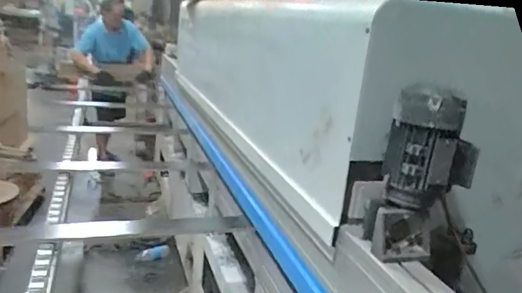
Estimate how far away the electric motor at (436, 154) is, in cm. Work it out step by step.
Opposite edges: (427, 83), (427, 208)
Actual size ≈ 21.4 cm
Size in pixels = 208 - 83 = 125 px
Focal length ≈ 470 px
Depth = focal length * actual size / size in pixels = 470 * 21.4 / 125 = 80.5 cm
